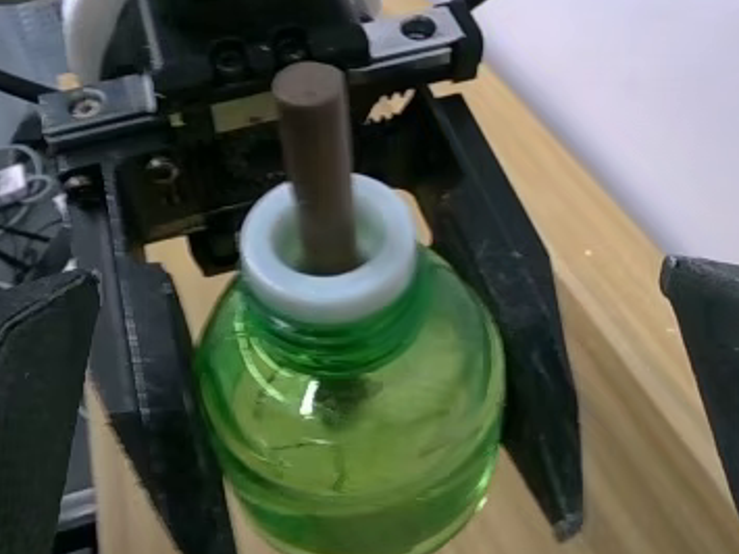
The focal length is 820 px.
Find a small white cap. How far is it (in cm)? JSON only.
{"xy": [342, 298], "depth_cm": 8.5}
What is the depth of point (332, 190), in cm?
8.0
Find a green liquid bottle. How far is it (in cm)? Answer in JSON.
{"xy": [350, 388], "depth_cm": 9.6}
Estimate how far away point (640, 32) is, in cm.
38.3
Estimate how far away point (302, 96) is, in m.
0.074
